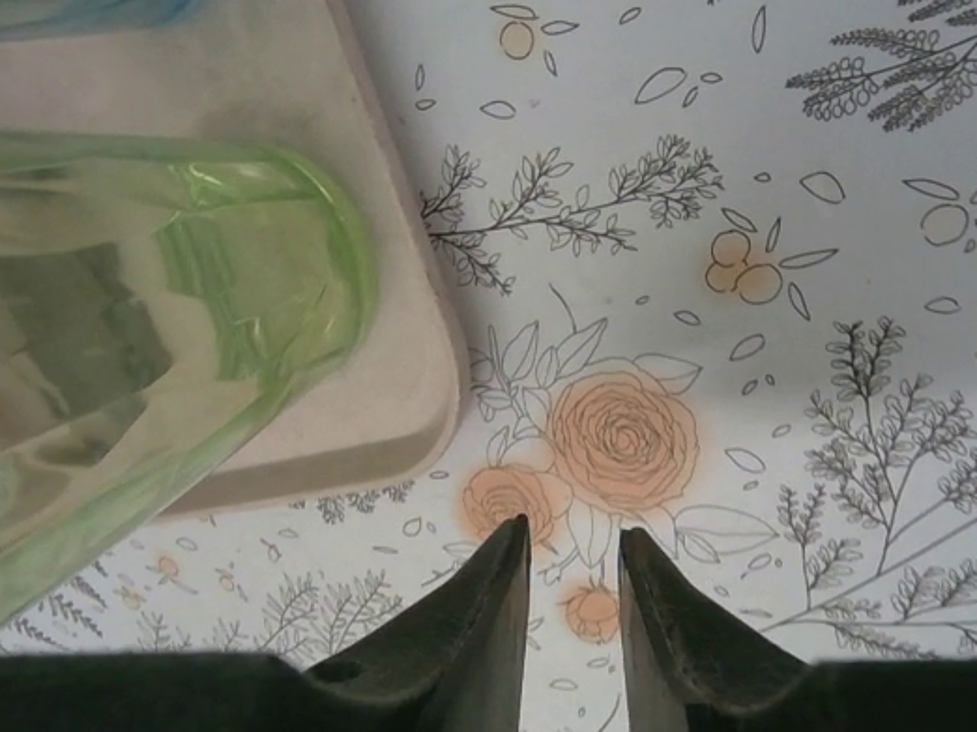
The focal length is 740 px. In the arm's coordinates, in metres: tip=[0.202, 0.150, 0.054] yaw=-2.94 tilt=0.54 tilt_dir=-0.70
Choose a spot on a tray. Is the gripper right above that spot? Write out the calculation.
Tray: pixel (255, 70)
Where the gripper would land: (635, 454)
Offset right in the image ~ -0.094 m
Offset up in the image ~ 0.086 m
Image right, in the arm's axes = (cos(yaw), sin(yaw)) = (cos(-2.94), sin(-2.94)) = (-0.980, -0.200)
Image up, in the arm's axes = (-sin(yaw), cos(yaw)) = (0.200, -0.980)
Move = offset right * image right + offset up * image up = -0.094 * (-0.980, -0.200) + 0.086 * (0.200, -0.980) = (0.109, -0.065) m
Goal = tip + move = (0.202, 0.150) + (0.109, -0.065) = (0.311, 0.085) m
Distance to move = sqrt(0.109**2 + (-0.065)**2) = 0.127 m
Lined up (within 0.02 m)? 0.127 >= 0.02, so no
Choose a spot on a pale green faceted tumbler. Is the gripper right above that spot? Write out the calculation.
Pale green faceted tumbler: pixel (173, 285)
Where the gripper would land: (635, 454)
Offset right in the image ~ -0.063 m
Offset up in the image ~ 0.052 m
Image right, in the arm's axes = (cos(yaw), sin(yaw)) = (cos(-2.94), sin(-2.94)) = (-0.980, -0.200)
Image up, in the arm's axes = (-sin(yaw), cos(yaw)) = (0.200, -0.980)
Move = offset right * image right + offset up * image up = -0.063 * (-0.980, -0.200) + 0.052 * (0.200, -0.980) = (0.072, -0.038) m
Goal = tip + move = (0.202, 0.150) + (0.072, -0.038) = (0.274, 0.112) m
Distance to move = sqrt(0.072**2 + (-0.038)**2) = 0.081 m
Lined up (within 0.02 m)? 0.081 >= 0.02, so no
